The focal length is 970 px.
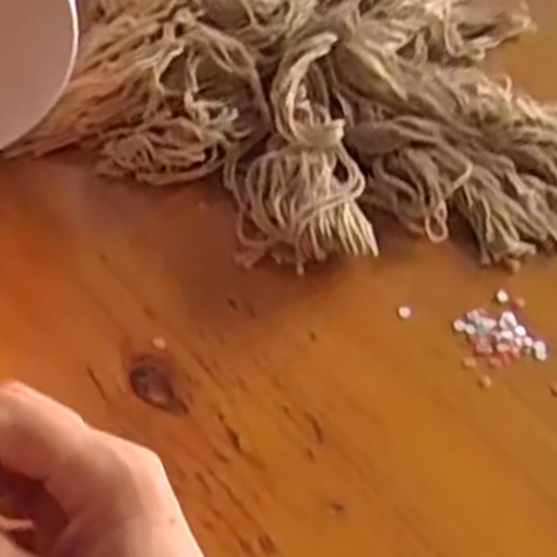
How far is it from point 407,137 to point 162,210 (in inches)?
5.11

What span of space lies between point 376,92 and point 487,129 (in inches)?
2.35

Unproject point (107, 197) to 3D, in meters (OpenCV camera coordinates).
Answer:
(-0.088, -0.042, 0.492)

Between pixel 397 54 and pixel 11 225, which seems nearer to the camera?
pixel 11 225

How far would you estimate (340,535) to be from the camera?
15.56 inches

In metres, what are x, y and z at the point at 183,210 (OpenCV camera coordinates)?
(-0.048, -0.034, 0.488)

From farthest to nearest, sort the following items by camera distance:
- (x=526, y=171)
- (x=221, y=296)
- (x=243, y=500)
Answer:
(x=526, y=171) → (x=221, y=296) → (x=243, y=500)

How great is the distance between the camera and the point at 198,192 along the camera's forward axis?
49.7 centimetres

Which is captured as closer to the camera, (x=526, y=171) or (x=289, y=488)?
(x=289, y=488)

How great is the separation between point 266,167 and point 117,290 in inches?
3.86

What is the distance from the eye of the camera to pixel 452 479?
41.8 cm

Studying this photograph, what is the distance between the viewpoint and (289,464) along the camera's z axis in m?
0.412

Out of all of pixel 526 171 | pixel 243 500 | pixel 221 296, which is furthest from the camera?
pixel 526 171

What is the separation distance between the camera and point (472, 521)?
1.341 feet

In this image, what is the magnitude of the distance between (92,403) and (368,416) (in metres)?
0.121

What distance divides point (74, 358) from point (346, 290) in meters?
0.133

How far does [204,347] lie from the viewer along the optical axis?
44.0 centimetres

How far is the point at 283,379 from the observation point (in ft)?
1.434

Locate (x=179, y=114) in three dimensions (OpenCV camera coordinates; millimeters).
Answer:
(-50, -83, 490)

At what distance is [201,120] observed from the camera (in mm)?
487

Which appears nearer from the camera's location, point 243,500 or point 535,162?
point 243,500

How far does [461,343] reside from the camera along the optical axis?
1.500 feet

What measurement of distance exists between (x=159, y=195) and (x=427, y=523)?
0.688 feet
